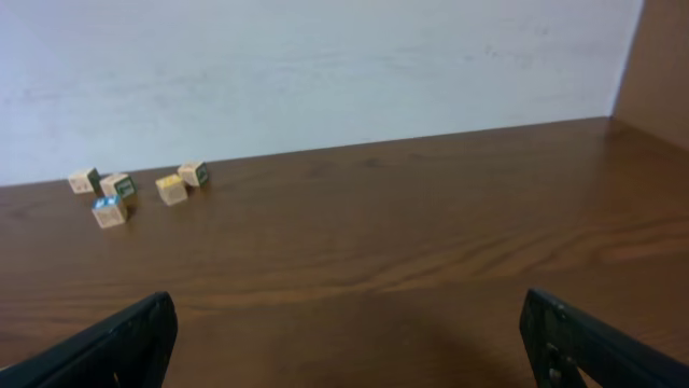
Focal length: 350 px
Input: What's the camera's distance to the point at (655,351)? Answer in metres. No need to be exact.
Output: Around 0.06 metres.
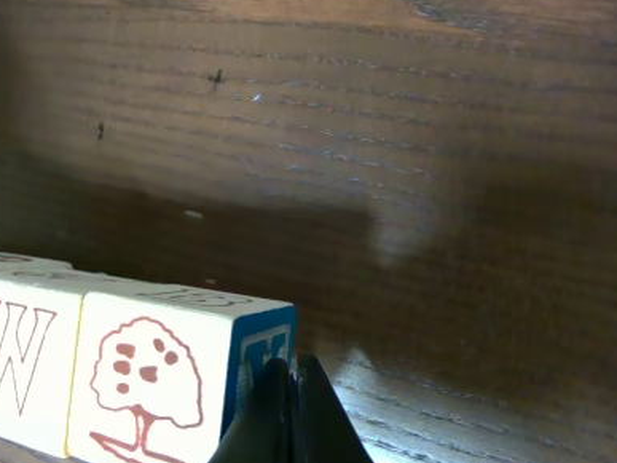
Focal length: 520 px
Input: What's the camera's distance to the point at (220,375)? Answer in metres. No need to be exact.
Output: Around 0.08 metres.
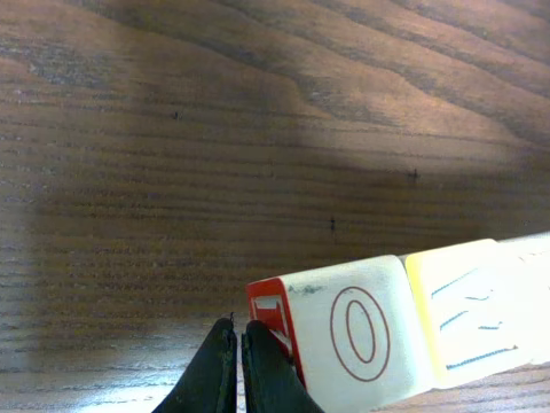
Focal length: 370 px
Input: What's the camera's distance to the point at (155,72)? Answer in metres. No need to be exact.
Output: Around 0.11 metres.
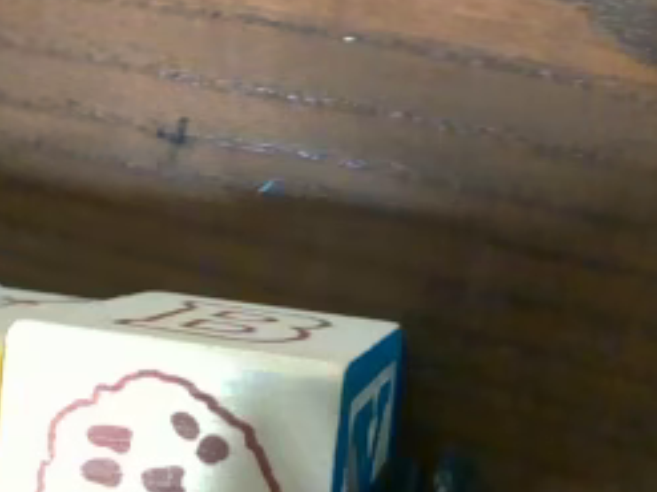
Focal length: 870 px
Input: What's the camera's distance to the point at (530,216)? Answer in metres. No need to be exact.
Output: Around 0.10 metres.
